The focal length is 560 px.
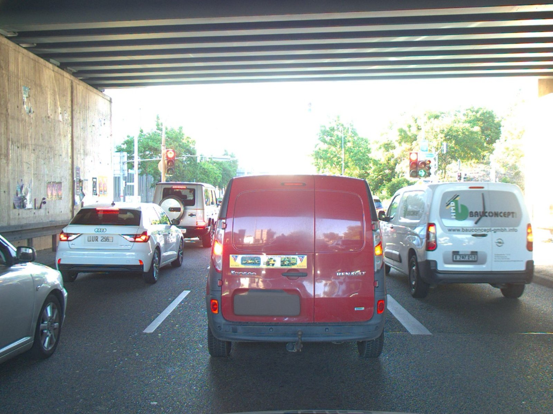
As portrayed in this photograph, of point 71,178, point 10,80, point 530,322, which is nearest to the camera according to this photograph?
point 530,322

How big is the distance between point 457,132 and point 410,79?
53.3 meters

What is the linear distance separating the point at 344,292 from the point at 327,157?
67.5 m

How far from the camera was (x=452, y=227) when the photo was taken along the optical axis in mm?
8123

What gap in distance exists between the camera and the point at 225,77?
1812cm

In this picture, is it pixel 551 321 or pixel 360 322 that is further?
pixel 551 321

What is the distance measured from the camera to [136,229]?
989 centimetres

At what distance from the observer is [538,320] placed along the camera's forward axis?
7.16m

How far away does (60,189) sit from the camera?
51.5ft

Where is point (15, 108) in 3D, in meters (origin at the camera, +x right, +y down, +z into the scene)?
(-6.00, -2.16, 13.05)

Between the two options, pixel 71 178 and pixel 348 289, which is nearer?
pixel 348 289

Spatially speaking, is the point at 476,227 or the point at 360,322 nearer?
the point at 360,322

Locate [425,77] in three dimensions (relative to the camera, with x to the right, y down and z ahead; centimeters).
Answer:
(494, -409, 1825)

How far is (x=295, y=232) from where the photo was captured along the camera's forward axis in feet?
16.6

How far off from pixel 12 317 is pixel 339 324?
2.75 meters

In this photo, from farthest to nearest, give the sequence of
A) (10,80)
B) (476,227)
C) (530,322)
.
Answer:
(10,80) > (476,227) > (530,322)

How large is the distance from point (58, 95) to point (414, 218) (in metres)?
10.8

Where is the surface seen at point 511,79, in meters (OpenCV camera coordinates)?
(7.71, -4.01, 18.01)

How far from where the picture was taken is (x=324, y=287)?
504 cm

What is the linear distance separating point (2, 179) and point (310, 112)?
16.0 metres

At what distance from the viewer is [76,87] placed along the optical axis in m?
16.8

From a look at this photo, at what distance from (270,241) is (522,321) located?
4016mm

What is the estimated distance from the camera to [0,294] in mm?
4390
